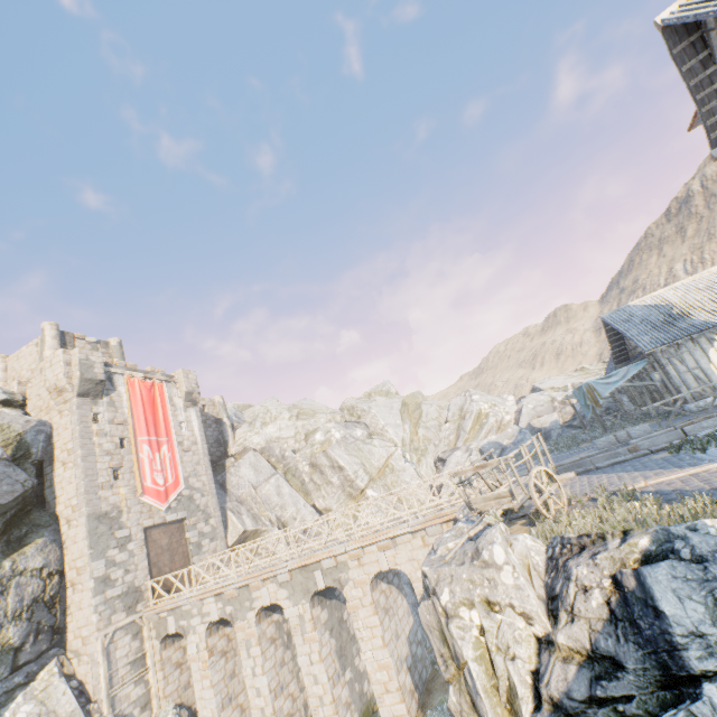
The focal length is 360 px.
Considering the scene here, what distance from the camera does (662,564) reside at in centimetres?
403

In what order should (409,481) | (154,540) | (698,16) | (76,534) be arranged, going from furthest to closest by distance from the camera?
(409,481) → (154,540) → (76,534) → (698,16)

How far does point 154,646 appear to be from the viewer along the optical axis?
59.5 feet

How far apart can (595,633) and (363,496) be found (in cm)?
2909

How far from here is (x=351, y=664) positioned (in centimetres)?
1659

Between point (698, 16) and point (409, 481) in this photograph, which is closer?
point (698, 16)

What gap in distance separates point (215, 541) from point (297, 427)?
568 inches

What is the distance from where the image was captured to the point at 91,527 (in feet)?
59.6

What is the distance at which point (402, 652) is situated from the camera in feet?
49.9

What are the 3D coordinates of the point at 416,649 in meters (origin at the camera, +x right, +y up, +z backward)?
(2.64, -13.32, -16.42)

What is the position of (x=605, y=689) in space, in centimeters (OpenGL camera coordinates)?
(273, -366, -397)

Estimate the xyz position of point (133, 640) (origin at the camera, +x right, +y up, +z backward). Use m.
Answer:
(-11.10, -13.93, -17.72)

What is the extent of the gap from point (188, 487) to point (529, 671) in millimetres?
24388

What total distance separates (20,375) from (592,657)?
35397 millimetres

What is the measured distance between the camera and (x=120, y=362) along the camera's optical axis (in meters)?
23.8

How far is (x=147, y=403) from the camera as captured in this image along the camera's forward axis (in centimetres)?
2403

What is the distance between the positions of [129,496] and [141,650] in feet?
24.6

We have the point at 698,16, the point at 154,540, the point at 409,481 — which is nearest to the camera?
the point at 698,16

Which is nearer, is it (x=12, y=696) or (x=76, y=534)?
(x=12, y=696)

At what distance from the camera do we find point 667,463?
9531 millimetres

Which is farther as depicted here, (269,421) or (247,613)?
(269,421)

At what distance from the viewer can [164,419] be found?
24.7 metres

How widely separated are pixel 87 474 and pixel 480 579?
2112 centimetres
